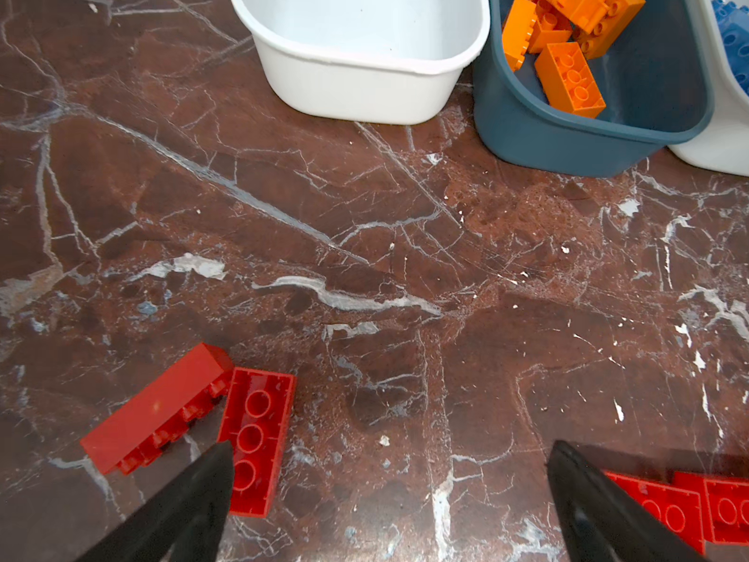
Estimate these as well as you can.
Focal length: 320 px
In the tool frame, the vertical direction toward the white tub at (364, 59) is up.
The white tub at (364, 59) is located 19.4 centimetres from the end effector's fingertips.
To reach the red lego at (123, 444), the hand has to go left.
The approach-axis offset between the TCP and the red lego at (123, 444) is 4.2 centimetres.
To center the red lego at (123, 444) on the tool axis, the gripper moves 12.3 centimetres left and 4.4 centimetres down.
